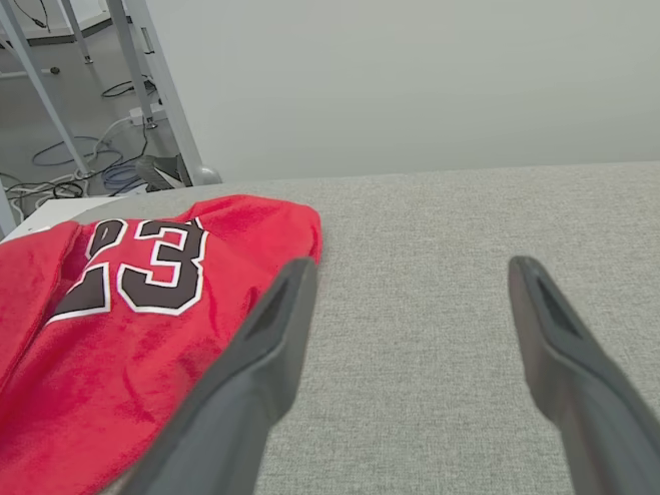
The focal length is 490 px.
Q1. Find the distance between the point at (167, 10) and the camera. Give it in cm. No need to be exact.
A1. I'd say 66 centimeters.

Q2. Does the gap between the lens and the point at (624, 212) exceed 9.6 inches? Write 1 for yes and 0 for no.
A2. 1

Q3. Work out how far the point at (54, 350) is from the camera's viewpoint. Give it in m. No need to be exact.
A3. 0.27 meters from the camera.

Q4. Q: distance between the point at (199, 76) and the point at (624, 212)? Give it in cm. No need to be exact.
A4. The distance is about 58 centimeters.

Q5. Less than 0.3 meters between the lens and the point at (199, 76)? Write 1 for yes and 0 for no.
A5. 0

